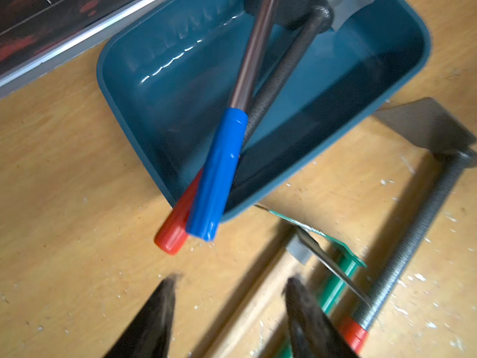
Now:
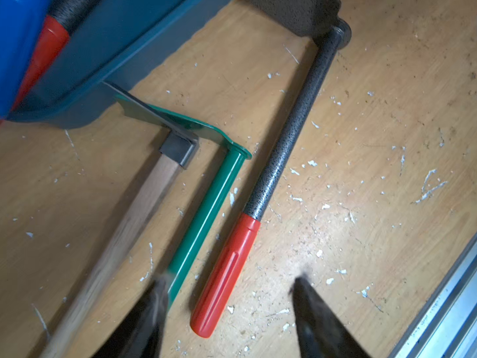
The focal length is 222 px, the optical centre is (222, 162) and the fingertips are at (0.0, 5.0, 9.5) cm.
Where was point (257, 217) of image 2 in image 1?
[366, 328]
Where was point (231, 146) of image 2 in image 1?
[347, 255]
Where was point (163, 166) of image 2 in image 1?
[286, 261]
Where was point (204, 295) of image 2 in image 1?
out of view
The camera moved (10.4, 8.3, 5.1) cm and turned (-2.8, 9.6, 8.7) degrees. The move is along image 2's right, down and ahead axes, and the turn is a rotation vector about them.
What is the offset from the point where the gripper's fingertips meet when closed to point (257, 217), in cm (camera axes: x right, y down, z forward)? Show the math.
In image 1: (366, 328)
Lens distortion: small
With the camera's turn undone = (366, 328) rotated by (2.8, -9.6, -8.7) degrees = (334, 280)
Parallax in x = 334 - 257 = 77 px
Pixels from centre = 334 - 222 = 112 px
Depth = (focal length * move right - pixels from centre * move ahead) / parallax = (222 * 10.4 - 112 * 5.1) / 77 = (2308.8 - 571.2) / 77 = 1737.6 / 77 = 22.6 cm
Right of the camera ~ 3.5 cm
Down from the camera ~ 5.3 cm
From the fingertips = (right, down, depth) - fingertips = (3.5, 5.3, 22.6) - (0.0, 5.0, 9.5) = (3.5, 0.3, 13.1) cm
Between the fingers? no
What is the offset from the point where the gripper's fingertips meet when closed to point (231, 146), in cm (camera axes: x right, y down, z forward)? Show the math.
In image 1: (347, 255)
Lens distortion: small
With the camera's turn undone = (347, 255) rotated by (2.8, -9.6, -8.7) degrees = (311, 221)
Parallax in x = 311 - 231 = 80 px
Pixels from centre = 311 - 222 = 89 px
Depth = (focal length * move right - pixels from centre * move ahead) / parallax = (222 * 10.4 - 89 * 5.1) / 80 = (2308.8 - 453.9) / 80 = 1854.9 / 80 = 23.2 cm
Right of the camera ~ 0.9 cm
Down from the camera ~ -1.5 cm
From the fingertips = (right, down, depth) - fingertips = (0.9, -1.5, 23.2) - (0.0, 5.0, 9.5) = (0.9, -6.5, 13.7) cm
Between the fingers? no
